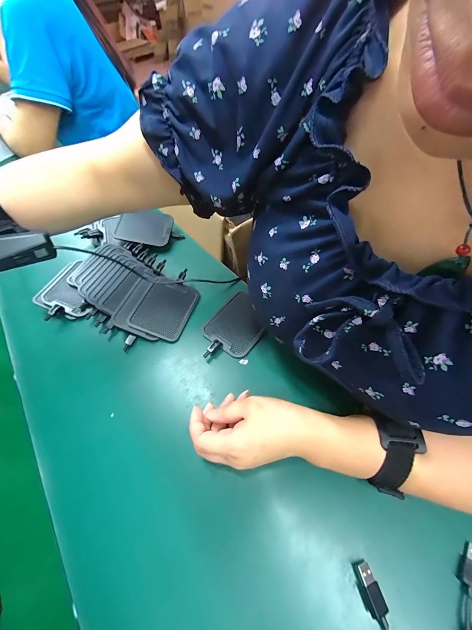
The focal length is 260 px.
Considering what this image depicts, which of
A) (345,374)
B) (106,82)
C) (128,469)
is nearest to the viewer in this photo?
(345,374)

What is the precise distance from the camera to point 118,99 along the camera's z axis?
0.674 m

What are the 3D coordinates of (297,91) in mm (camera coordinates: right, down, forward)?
(39, -142, 163)

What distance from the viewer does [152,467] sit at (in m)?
0.384

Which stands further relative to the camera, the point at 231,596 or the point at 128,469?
the point at 128,469

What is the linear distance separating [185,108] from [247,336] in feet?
0.841

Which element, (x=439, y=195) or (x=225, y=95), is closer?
(x=439, y=195)

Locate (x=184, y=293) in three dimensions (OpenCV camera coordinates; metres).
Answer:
(-0.082, -0.034, 0.413)

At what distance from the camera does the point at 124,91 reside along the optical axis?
67.6 centimetres

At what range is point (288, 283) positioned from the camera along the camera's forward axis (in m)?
0.211

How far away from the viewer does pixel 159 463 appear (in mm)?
388

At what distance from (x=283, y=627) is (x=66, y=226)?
452 millimetres

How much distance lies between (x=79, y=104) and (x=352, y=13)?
0.761 m

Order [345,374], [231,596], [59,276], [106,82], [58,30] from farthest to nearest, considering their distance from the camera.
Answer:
[106,82], [58,30], [59,276], [231,596], [345,374]

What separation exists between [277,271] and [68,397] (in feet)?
1.272

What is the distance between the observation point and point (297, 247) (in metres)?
0.201

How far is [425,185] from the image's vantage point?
0.142 metres

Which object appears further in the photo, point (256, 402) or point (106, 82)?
point (106, 82)

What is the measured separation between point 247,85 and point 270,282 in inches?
5.42

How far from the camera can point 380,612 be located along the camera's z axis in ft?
0.654

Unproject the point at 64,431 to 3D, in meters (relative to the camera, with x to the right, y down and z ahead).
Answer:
(-0.257, 0.175, 0.384)

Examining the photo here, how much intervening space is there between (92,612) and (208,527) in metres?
0.130

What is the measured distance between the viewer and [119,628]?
0.805 ft
